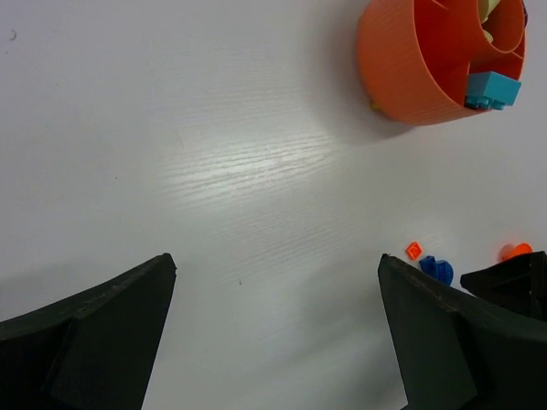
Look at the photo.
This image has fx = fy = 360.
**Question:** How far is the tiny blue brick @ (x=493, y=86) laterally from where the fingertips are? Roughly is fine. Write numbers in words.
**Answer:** seventeen centimetres to the right

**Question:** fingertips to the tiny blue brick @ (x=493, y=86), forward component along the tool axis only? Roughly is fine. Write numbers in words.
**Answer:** eighteen centimetres

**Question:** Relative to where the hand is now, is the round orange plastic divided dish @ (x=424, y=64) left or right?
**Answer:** right

